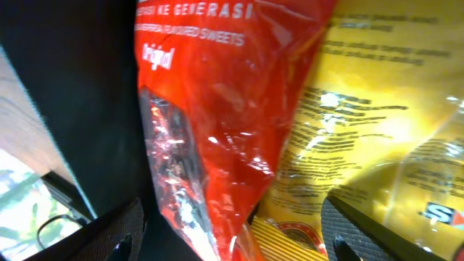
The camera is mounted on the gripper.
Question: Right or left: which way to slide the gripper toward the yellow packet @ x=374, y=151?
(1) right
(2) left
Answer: (1) right

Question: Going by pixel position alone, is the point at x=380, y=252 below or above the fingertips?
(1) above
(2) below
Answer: (2) below

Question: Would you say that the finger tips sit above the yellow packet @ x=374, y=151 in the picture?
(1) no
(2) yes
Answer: (1) no

